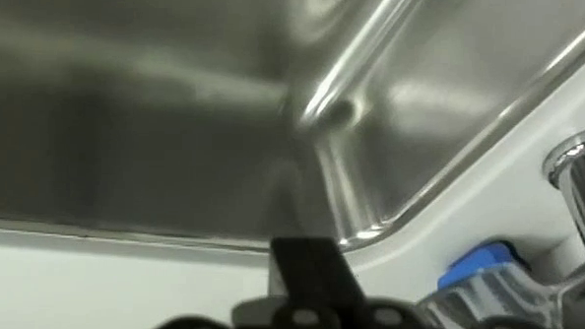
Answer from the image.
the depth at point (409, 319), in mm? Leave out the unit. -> 131
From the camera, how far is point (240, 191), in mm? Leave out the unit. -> 494
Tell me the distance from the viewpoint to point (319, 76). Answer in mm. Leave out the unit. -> 513
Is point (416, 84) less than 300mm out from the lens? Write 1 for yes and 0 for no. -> 0
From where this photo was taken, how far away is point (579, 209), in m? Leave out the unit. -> 0.40
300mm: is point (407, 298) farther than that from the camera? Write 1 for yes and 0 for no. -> 1
